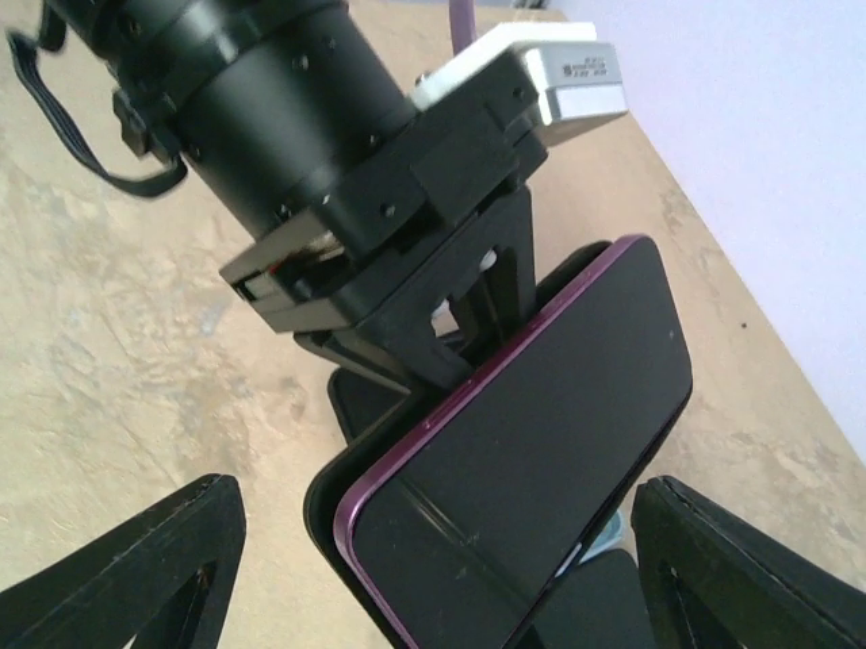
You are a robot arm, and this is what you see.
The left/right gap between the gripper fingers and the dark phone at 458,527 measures 5 mm to the right.
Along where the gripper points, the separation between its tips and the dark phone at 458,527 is 29 mm.
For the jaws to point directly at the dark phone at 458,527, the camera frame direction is down.
